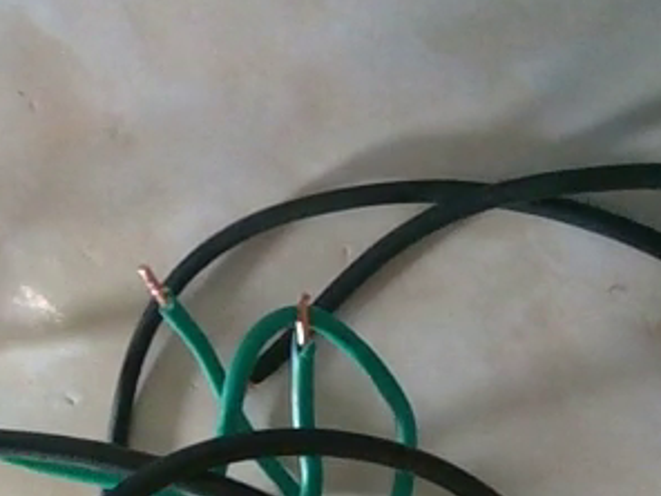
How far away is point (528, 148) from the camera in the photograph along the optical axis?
0.123 meters

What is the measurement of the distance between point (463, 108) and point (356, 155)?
1.6cm

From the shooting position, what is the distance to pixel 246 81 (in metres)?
0.134

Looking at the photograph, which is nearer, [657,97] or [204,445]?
[204,445]

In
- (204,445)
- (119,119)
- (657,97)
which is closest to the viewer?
(204,445)

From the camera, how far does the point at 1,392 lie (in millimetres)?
146

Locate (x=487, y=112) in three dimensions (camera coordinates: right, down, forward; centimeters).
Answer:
(2.2, -1.8, 12.4)

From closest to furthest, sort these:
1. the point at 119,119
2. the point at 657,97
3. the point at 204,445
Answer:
the point at 204,445 → the point at 657,97 → the point at 119,119

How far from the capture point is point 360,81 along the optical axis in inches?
5.09

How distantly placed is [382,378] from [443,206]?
2.6cm

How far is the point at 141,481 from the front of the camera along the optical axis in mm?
94

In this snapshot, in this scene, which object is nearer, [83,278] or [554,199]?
[554,199]

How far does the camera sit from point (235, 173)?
0.135 metres

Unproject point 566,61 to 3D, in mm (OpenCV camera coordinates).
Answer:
(31, -25, 121)

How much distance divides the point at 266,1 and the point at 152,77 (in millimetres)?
21

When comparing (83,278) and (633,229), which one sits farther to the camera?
(83,278)

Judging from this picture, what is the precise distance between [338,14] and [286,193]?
2.7 cm

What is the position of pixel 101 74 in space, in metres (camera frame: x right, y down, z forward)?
(-0.037, -0.028, 0.141)

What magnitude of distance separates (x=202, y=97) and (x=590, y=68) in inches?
2.22

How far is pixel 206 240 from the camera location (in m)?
0.136

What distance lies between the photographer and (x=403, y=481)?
11.5 centimetres

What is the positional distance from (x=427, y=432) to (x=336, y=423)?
1.4 centimetres

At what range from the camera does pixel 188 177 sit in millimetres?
137
